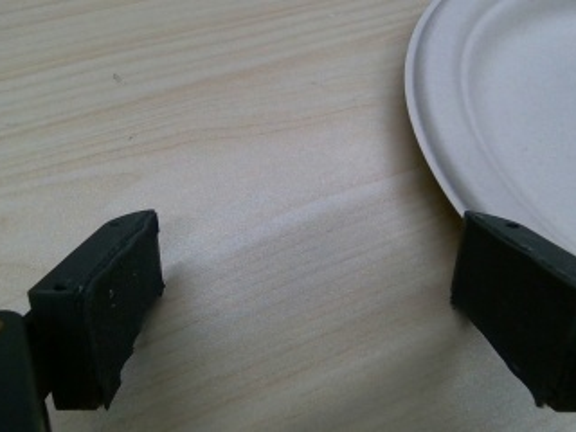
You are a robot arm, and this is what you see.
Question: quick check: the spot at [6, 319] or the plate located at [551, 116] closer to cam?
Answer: the spot at [6, 319]

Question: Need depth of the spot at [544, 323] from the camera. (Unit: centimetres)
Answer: 6.7 cm

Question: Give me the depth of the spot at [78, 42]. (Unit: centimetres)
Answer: 14.8 cm

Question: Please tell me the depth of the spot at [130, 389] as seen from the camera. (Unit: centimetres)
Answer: 9.1 cm

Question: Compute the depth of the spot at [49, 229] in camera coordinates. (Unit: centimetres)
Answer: 10.9 cm

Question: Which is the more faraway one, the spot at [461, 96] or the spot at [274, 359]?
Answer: the spot at [461, 96]

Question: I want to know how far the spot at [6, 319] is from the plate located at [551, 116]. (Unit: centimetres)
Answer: 16.3 cm

